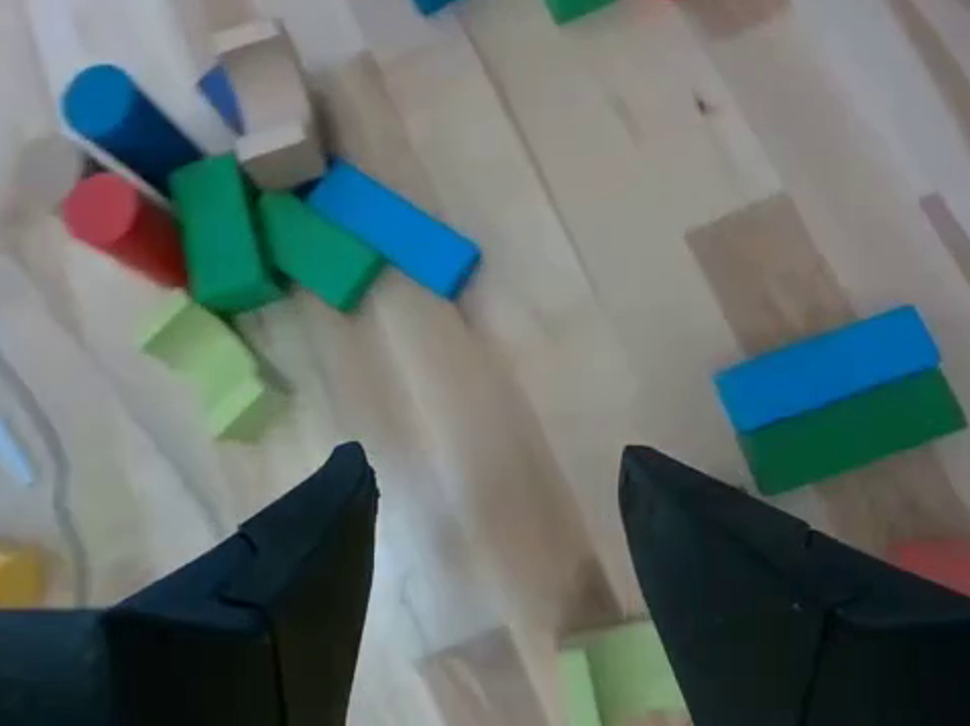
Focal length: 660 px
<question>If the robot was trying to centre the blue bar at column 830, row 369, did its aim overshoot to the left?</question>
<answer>yes</answer>
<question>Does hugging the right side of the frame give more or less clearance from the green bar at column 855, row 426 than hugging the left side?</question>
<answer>less</answer>
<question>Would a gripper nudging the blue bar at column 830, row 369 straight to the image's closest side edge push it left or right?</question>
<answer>right</answer>
